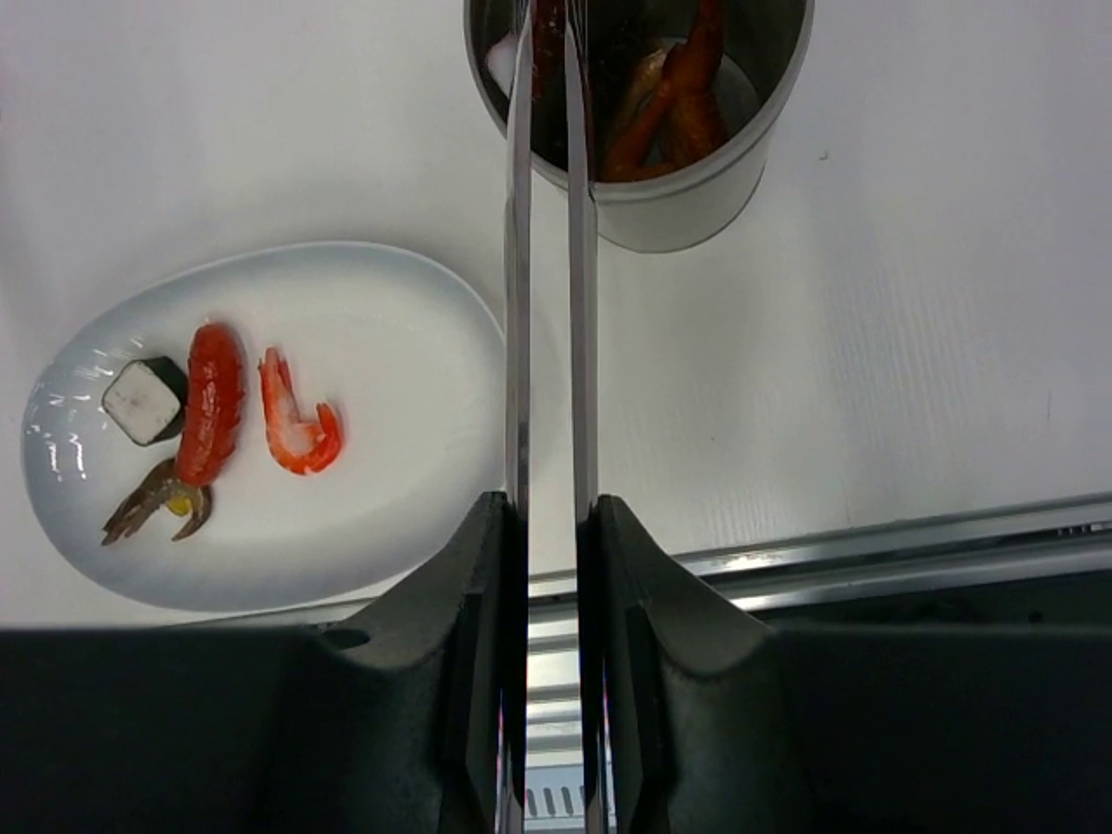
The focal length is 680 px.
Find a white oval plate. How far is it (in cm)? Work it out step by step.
Location: (384, 334)
Opposite edges: (230, 260), (306, 601)
Apparent size = sqrt((306 - 230)**2 + (601 - 260)**2) = 349 px
Physical size ~ 19.3 cm
Distance = focal length * physical size / apparent size = 680 * 19.3 / 349 = 37.6 cm
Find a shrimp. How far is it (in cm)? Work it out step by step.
Location: (303, 443)
Opposite edges: (263, 390), (330, 463)
Apparent size = sqrt((330 - 263)**2 + (463 - 390)**2) = 99 px
Physical size ~ 5.7 cm
Distance = focal length * physical size / apparent size = 680 * 5.7 / 99 = 39.2 cm
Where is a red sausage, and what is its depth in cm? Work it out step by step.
Location: (214, 355)
Opposite edges: (203, 485), (222, 326)
Apparent size = sqrt((222 - 203)**2 + (485 - 326)**2) = 160 px
Physical size ~ 9.3 cm
Distance = focal length * physical size / apparent size = 680 * 9.3 / 160 = 39.5 cm
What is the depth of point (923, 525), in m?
0.344
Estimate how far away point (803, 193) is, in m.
0.335
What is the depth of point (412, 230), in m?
0.376
